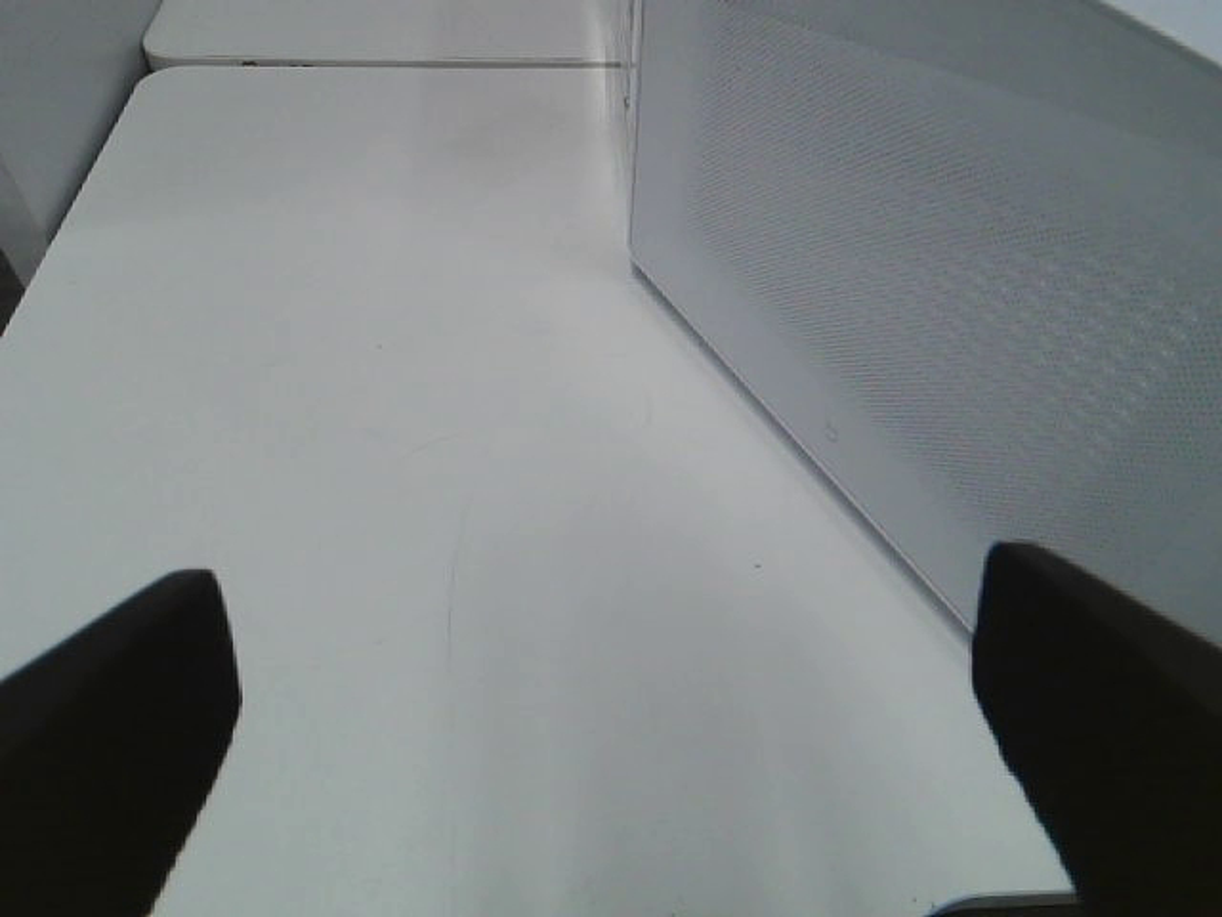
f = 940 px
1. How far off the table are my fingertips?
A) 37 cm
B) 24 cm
B)
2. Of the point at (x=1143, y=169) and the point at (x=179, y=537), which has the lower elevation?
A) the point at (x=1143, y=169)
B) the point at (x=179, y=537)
B)
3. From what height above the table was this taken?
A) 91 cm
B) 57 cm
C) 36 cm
C)
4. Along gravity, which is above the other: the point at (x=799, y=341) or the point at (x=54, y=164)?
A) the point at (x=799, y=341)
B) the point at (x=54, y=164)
A)
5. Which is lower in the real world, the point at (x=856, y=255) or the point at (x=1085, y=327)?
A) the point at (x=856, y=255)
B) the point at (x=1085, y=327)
A)
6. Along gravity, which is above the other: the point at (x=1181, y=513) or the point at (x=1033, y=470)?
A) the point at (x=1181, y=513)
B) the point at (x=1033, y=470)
A)
